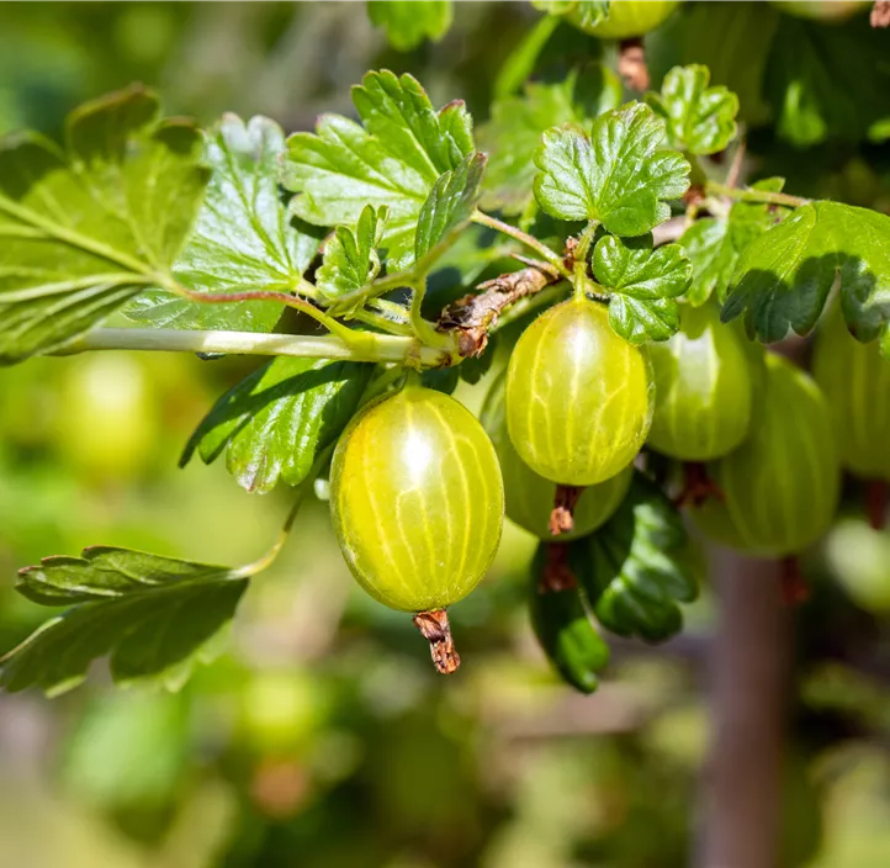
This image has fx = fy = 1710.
Question: What length does the ripe gooseberry at (417, 507) have, in cm? Tell me briefly.
Answer: That's around 2.7 centimetres.

Question: What does the ripe gooseberry at (417, 507) measure across, in cm? Tell me briefly.
Answer: 1.6 centimetres wide.

Question: What's the grasp width for the brown woody branch at (492, 305), in cm? Tell me briefly.
Answer: Something like 0.4 centimetres.

